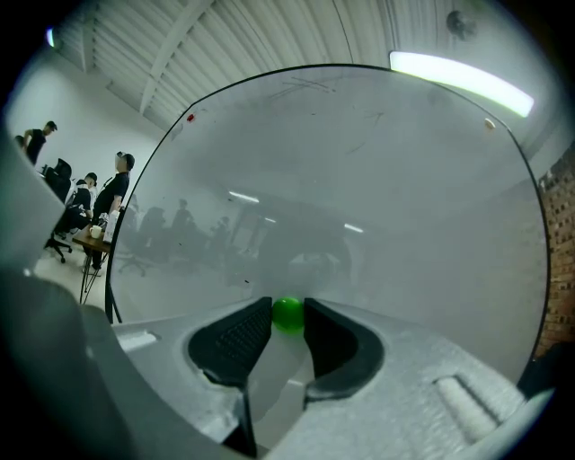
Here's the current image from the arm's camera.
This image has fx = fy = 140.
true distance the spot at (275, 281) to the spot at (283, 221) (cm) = 5.1
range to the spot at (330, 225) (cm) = 10.4
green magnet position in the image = (288, 314)
